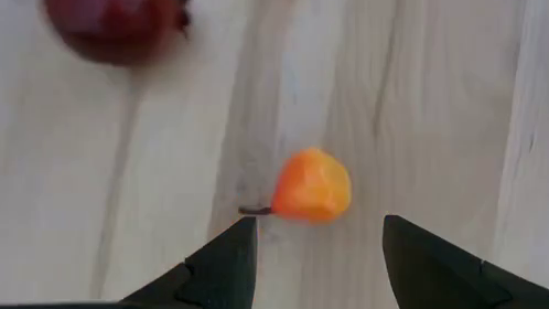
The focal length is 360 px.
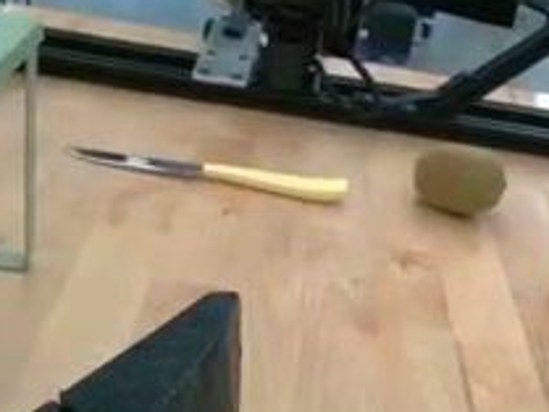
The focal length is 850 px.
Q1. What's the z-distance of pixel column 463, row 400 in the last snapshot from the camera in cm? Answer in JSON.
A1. {"result_cm": 47.1}

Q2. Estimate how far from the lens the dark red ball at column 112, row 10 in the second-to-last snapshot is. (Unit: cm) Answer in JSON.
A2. {"result_cm": 12.7}

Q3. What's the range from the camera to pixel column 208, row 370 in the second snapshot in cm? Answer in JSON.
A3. {"result_cm": 8.8}

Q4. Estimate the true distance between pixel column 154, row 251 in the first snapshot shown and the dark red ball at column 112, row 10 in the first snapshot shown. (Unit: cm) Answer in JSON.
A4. {"result_cm": 10.0}

